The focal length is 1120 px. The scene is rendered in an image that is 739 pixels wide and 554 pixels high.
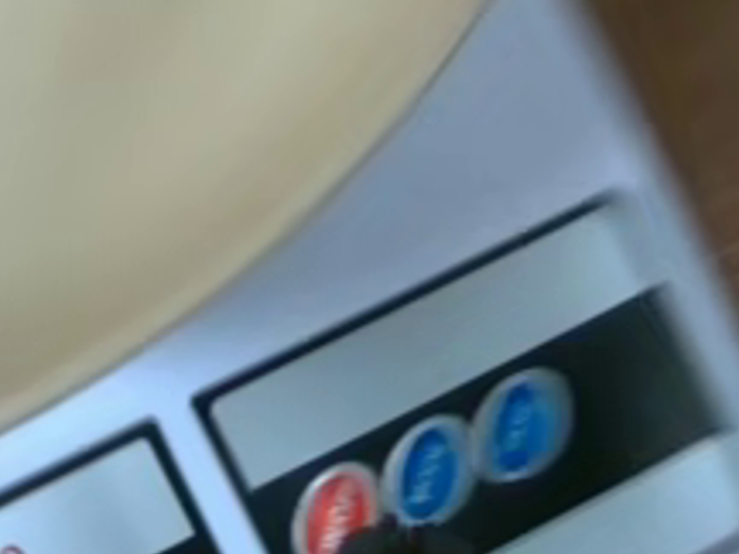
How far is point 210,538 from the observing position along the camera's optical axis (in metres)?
0.155

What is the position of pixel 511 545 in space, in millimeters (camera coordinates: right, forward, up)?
(20, 159, -38)

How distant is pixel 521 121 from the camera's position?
0.515 feet

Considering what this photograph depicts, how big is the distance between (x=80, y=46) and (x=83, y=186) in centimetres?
2.0

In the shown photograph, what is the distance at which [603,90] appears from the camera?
159mm

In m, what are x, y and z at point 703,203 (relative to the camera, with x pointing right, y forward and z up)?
(0.055, 0.180, 0.012)

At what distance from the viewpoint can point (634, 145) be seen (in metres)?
0.159

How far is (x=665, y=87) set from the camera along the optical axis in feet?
0.593

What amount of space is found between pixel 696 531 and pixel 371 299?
0.190 feet

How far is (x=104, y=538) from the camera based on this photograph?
154 mm

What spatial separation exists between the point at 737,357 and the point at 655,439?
1.8 cm

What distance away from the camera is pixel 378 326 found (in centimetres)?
15.5

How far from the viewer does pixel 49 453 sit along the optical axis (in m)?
0.152

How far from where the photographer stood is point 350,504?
0.157 metres

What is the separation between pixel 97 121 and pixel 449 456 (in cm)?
6.6

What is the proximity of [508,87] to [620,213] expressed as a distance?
0.080 ft

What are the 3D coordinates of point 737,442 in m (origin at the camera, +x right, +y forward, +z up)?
(0.054, 0.161, -0.024)
